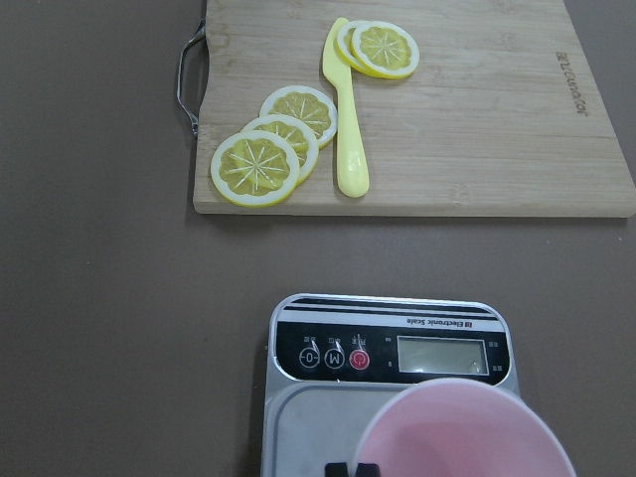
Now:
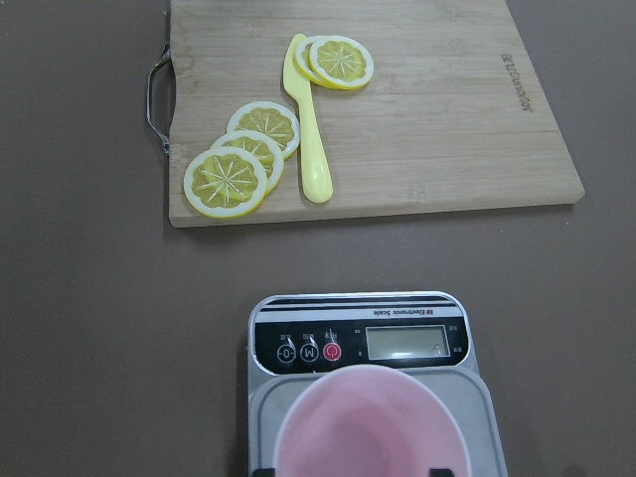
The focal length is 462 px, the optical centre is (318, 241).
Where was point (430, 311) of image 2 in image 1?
[469, 324]
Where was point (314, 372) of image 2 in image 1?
[338, 380]
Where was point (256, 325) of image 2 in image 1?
[279, 324]
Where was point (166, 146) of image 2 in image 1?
[195, 126]
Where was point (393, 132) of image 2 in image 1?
[436, 127]
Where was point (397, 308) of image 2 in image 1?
[433, 318]
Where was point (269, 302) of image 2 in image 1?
[294, 300]
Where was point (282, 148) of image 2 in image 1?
[318, 136]
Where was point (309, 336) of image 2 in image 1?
[335, 340]
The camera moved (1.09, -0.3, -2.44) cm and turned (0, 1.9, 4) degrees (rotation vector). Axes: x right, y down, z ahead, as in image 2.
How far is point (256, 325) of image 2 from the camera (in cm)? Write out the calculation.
Match in image 1: (279, 324)
Lens distortion: small
Corrected for the turn = (279, 324) rotated by (0, -1.9, -4) degrees = (269, 327)
Parallax in x = 269 - 256 = 13 px
Pixels from centre = 269 - 318 = -49 px
Depth = (focal length * move right - pixels from centre * move ahead) / parallax = (462 * 1.09 - (-49) * (-2.44)) / 13 = (503.58 - 119.56) / 13 = 384.02 / 13 = 29.5 cm
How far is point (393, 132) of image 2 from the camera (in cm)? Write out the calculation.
Match in image 1: (436, 127)
Lens distortion: small
Corrected for the turn = (436, 127) rotated by (0, -1.9, -4) degrees = (412, 121)
Parallax in x = 412 - 393 = 19 px
Pixels from centre = 412 - 318 = 94 px
Depth = (focal length * move right - pixels from centre * move ahead) / parallax = (462 * 1.09 - 94 * (-2.44)) / 19 = (503.58 - (-229.36)) / 19 = 732.94 / 19 = 38.6 cm
